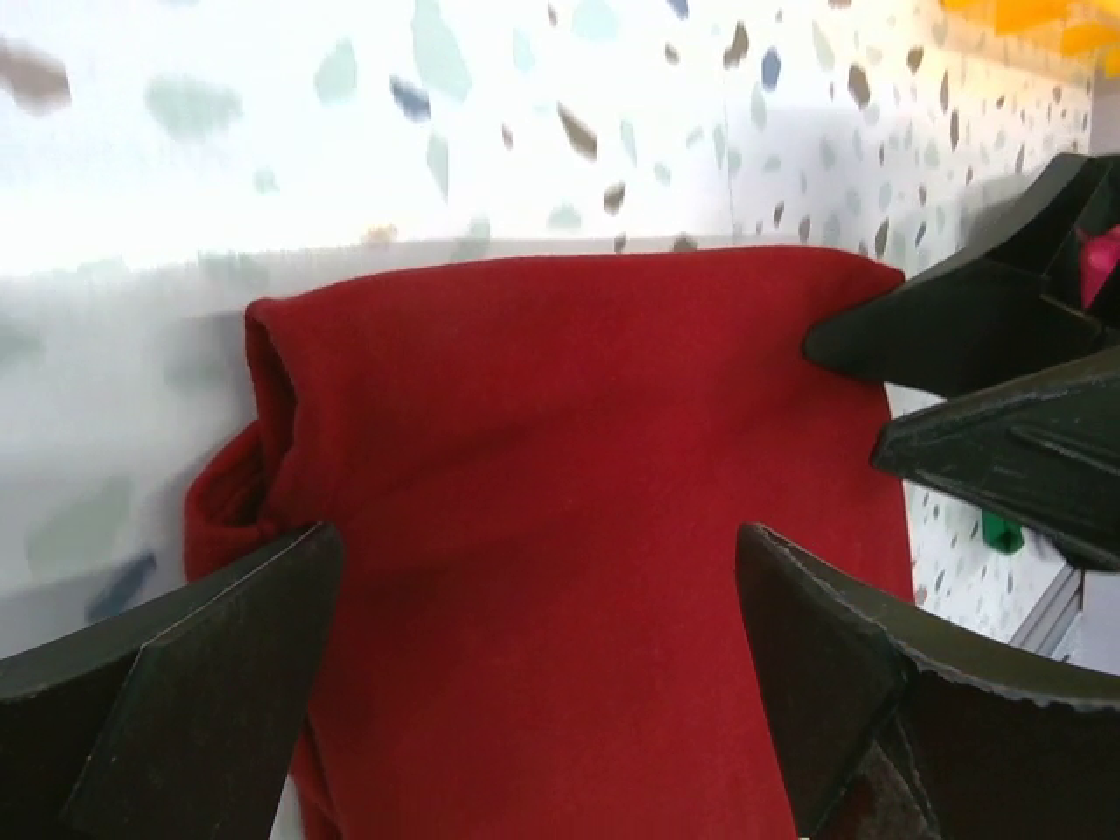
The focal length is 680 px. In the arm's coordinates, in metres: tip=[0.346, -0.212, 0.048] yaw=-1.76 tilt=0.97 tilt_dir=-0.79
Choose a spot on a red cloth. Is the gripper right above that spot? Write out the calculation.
Red cloth: pixel (538, 445)
Spot straight below the gripper: (462, 515)
Error right in the picture ≈ 0.022 m
Error up in the picture ≈ 0.016 m
Picture right, in the arm's axes = (cos(yaw), sin(yaw)) = (cos(-1.76), sin(-1.76)) = (-0.188, -0.982)
Picture up, in the arm's axes = (-sin(yaw), cos(yaw)) = (0.982, -0.188)
Move = error right · picture right + error up · picture up = 0.022 · (-0.188, -0.982) + 0.016 · (0.982, -0.188) = (0.012, -0.025) m
New position = tip + move = (0.346, -0.212) + (0.012, -0.025) = (0.358, -0.237) m
Distance to move = √(0.012² + (-0.025)²) = 0.028 m
Lined up (within 0.02 m)? 0.028 ≥ 0.02, so no
